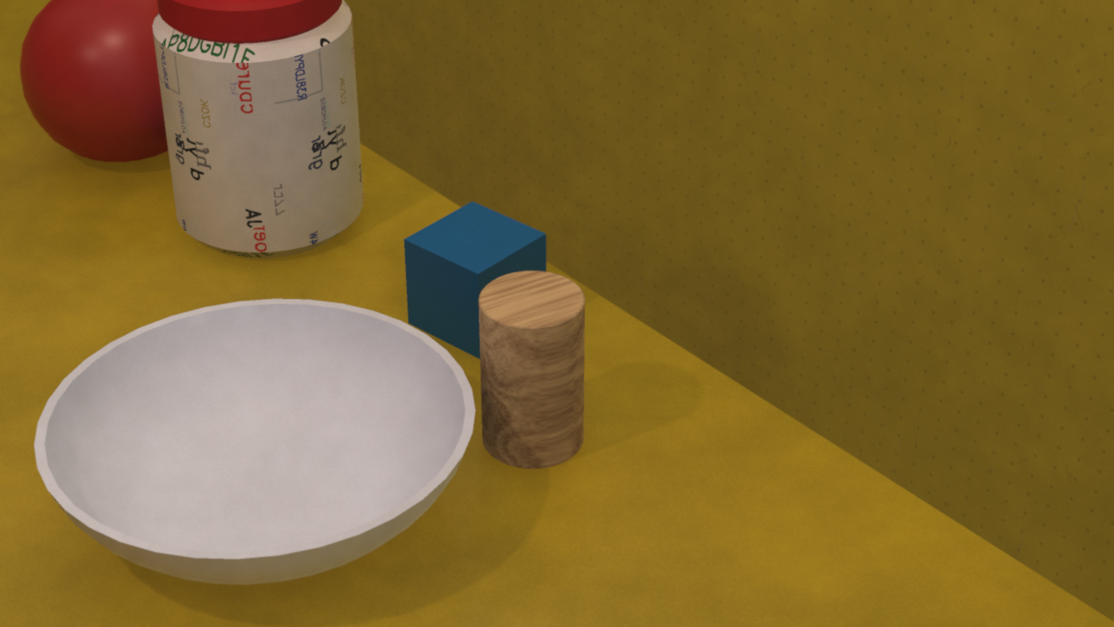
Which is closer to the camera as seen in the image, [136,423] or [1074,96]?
[136,423]

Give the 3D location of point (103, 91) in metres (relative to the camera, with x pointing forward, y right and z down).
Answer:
(0.713, -0.172, -0.084)

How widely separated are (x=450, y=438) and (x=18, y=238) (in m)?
0.232

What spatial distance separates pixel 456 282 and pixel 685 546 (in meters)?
0.130

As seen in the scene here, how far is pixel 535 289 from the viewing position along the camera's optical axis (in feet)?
1.892

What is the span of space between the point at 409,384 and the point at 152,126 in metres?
0.197

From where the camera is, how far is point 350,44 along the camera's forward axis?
67.5cm

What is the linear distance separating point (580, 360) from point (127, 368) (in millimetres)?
143

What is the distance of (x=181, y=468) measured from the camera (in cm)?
58.2

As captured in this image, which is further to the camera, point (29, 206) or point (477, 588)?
point (29, 206)

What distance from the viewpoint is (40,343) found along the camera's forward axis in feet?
2.125

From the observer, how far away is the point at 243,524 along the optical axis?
1.835 feet

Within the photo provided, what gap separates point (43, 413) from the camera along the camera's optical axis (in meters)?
0.557

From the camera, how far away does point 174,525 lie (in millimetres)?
559

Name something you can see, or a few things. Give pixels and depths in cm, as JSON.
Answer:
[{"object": "bowl", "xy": [255, 438], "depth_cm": 59.5}, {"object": "block", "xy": [464, 269], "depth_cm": 62.4}]

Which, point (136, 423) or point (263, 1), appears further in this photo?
point (263, 1)

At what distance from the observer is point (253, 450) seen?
59.0 centimetres

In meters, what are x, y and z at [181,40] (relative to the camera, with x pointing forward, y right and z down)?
(0.652, -0.131, -0.095)
